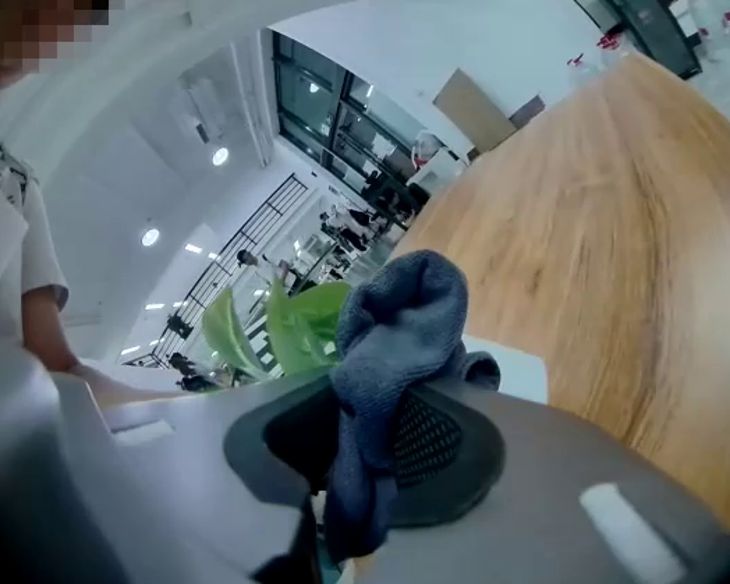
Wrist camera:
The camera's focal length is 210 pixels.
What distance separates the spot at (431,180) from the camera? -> around 2.9 m
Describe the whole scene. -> A gripper holds a bunched dark blue cloth beside a wooden surface, with green leaves just behind it. The view is tilted, showing a bright indoor space with ceiling lights, black railings and large dark-framed windows. A person in a light short-sleeved top stands at the left edge, and other people are in the background.
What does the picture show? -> A tilted close-up of a gripper holding a dark blue cloth next to a wooden table in a bright indoor space.
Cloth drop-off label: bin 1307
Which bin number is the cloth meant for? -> The cloth is meant for bin 1307.
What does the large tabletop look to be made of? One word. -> Wood
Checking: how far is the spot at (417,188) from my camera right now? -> around 3.0 m
